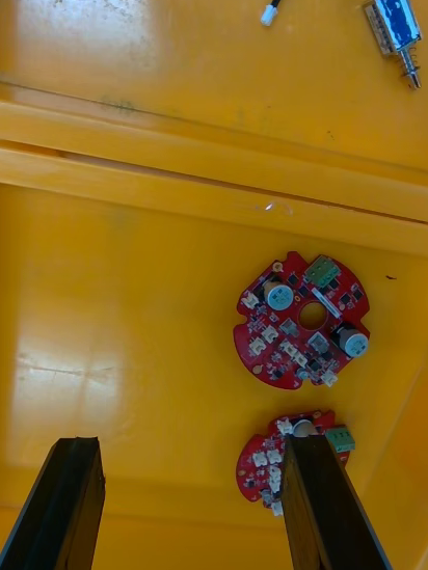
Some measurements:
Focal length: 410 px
Please give distance of the spot at 372,411 from the spot at 195,163. Measure in centimeters. Digits only.
24.4
Please give distance of the spot at 251,360 from the spot at 135,29. Measure in centimeters. Digits only.
20.4
Please give distance of the spot at 401,362 from the spot at 241,299. Measure in centimeters. Digits only.
13.5
For this image, determine the depth of the spot at 135,29. Measure in centimeters. Digits only.
19.9
